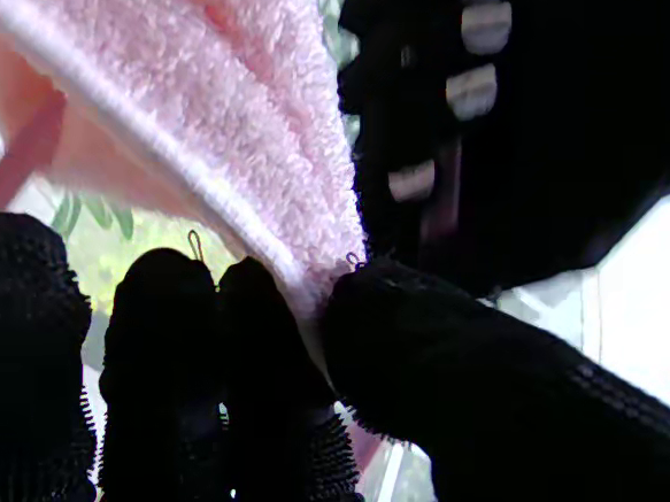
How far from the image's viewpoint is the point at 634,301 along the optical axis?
811mm

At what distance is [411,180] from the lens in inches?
7.28

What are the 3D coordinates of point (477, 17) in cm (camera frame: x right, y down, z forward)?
(3.5, -6.0, 18.0)

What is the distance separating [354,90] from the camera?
0.196 metres

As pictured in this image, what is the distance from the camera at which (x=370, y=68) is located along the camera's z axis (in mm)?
192

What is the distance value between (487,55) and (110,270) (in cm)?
41.0

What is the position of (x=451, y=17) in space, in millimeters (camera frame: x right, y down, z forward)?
(29, -62, 184)

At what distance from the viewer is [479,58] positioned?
18.0cm

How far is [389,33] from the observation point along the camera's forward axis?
0.630 ft

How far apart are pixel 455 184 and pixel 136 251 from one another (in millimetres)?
401

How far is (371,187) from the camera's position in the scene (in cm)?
19.1

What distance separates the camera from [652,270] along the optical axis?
84.8 cm

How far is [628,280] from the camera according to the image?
0.820 m

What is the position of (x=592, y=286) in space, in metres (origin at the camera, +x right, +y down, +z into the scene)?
(0.280, 0.043, 0.783)
